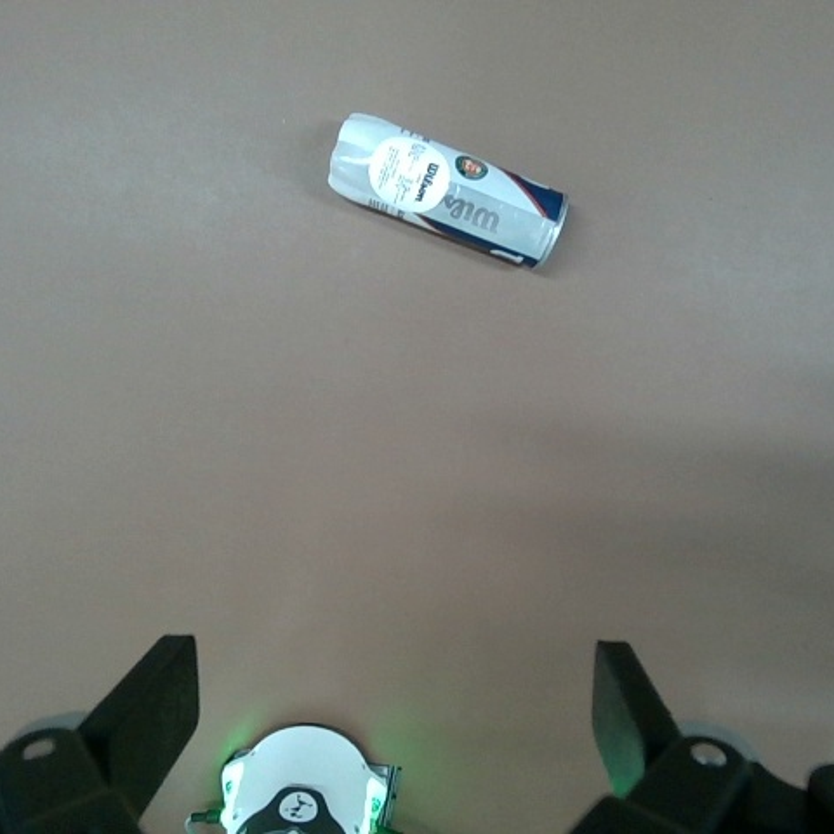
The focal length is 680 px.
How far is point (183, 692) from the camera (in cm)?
14.3
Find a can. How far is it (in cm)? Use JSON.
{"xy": [390, 169], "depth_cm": 57.9}
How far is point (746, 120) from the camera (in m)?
0.658
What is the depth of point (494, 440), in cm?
71.0
